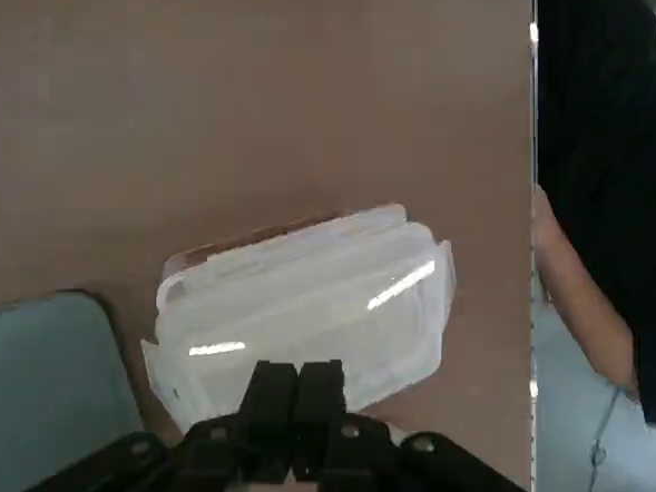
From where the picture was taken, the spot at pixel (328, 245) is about 32.8 cm away.
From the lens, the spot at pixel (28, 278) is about 37.0 cm away.
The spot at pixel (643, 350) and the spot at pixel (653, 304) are 7.8 cm apart.
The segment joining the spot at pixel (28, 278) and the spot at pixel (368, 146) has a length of 34.7 cm.
